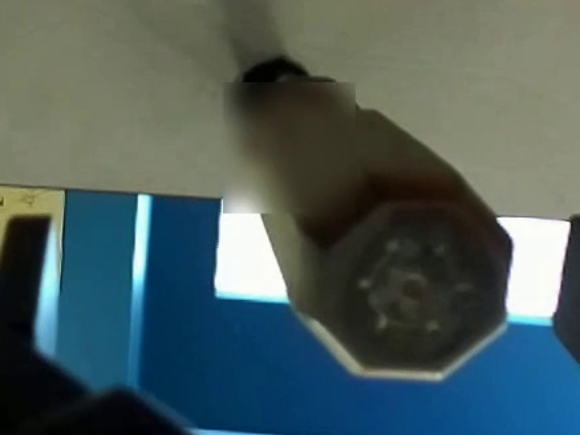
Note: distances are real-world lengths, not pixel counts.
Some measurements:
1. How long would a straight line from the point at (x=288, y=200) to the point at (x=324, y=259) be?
roughly 2.4 cm
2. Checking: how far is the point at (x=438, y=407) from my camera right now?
roughly 368.5 cm
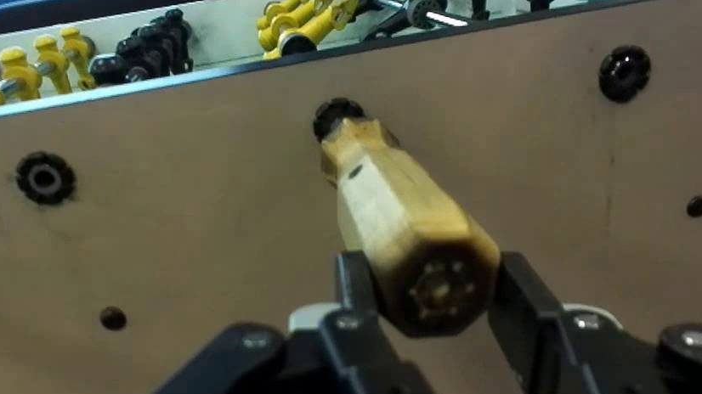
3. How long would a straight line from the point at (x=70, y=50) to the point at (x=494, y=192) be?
roughly 71.2 cm
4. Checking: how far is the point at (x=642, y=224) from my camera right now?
roughly 36.8 cm
